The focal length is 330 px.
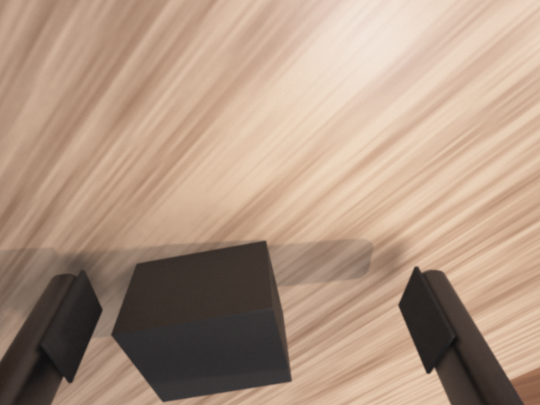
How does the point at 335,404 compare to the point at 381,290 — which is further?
the point at 335,404

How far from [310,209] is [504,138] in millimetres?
62

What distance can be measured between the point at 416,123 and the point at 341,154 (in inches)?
0.88

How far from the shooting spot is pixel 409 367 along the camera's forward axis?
0.567ft

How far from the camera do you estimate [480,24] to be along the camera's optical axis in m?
0.081

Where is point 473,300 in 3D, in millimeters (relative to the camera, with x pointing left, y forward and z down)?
(-89, 144, 43)

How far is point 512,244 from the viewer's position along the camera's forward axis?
0.413 feet

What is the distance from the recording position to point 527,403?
0.698ft

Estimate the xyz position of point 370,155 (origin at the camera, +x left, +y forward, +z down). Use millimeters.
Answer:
(-31, 99, -14)

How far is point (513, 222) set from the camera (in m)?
0.120

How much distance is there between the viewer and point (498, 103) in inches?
3.66

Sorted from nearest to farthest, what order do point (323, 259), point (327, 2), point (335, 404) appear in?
point (327, 2)
point (323, 259)
point (335, 404)

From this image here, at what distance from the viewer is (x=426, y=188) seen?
0.108 m

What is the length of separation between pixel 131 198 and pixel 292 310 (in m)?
0.080

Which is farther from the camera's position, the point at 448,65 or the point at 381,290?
the point at 381,290

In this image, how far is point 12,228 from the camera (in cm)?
10.5
